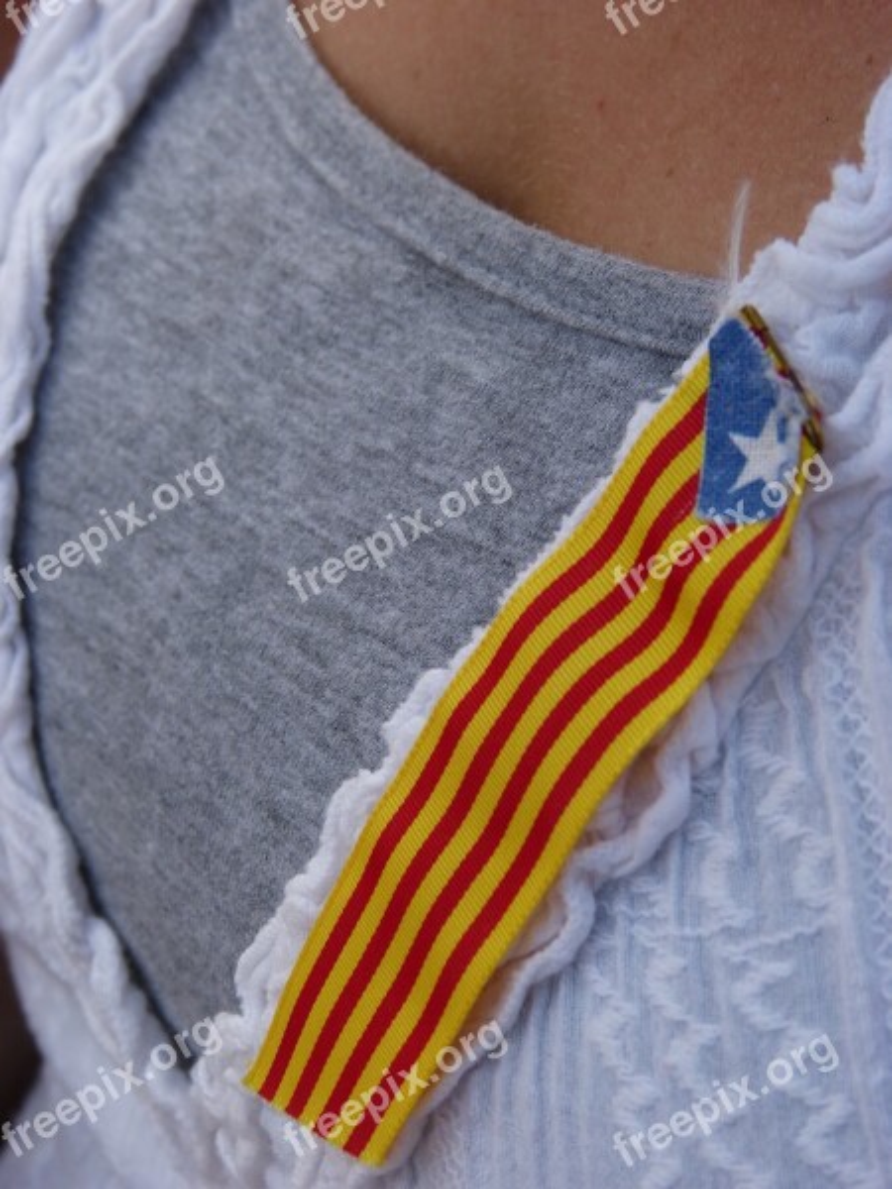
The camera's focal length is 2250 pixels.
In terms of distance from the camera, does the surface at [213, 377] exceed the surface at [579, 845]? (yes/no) yes
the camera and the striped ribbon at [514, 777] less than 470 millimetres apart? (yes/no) yes
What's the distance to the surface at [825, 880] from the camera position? About 279 millimetres from the camera.
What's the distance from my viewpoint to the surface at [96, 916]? I'd estimate 370 millimetres.
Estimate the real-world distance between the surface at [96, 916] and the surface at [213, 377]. About 91 millimetres apart.
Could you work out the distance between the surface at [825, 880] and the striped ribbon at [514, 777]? 44 millimetres or so.
